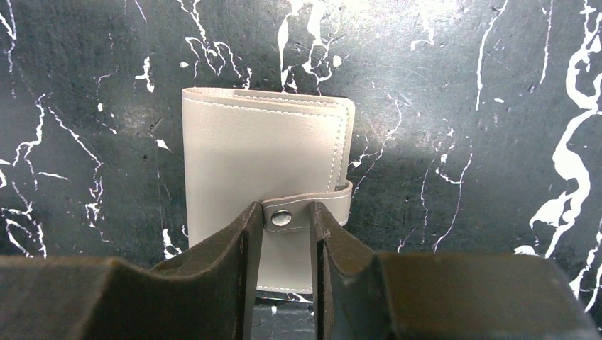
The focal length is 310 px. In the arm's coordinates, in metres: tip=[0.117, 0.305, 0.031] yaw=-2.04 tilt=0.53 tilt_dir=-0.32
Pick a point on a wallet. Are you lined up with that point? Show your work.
Wallet: at (268, 138)
Spot straight below the gripper: (285, 209)
Error right in the image ≈ -0.006 m
Error up in the image ≈ 0.035 m
Image right, in the arm's axes = (cos(yaw), sin(yaw)) = (cos(-2.04), sin(-2.04)) = (-0.452, -0.892)
Image up, in the arm's axes = (-sin(yaw), cos(yaw)) = (0.892, -0.452)
Move = error right × image right + error up × image up = -0.006 × (-0.452, -0.892) + 0.035 × (0.892, -0.452) = (0.034, -0.010) m
Goal = tip + move = (0.117, 0.305) + (0.034, -0.010) = (0.151, 0.295) m
Length of the move = √(0.034² + (-0.010)²) = 0.035 m
Lined up (within 0.02 m)? 0.035 ≥ 0.02, so no
